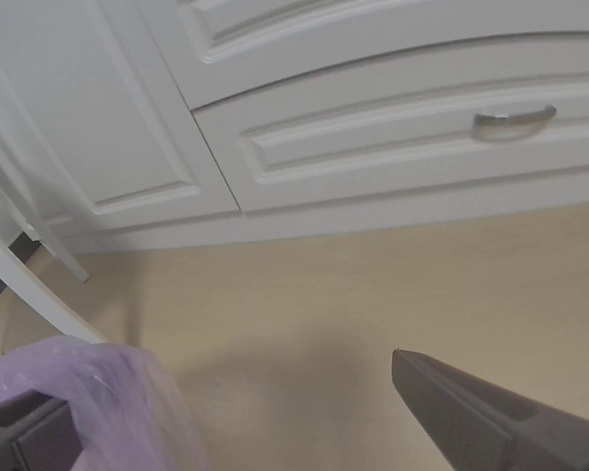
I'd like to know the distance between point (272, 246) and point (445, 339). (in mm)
I'd say 307 millimeters.
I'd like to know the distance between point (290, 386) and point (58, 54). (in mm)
I'd say 564 millimeters.
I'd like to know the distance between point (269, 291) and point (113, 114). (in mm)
I'd say 366 millimeters.
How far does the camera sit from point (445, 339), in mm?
I'd say 304 millimeters.
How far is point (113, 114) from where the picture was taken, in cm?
35.2 centimeters, roughly.
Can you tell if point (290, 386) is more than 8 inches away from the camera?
yes
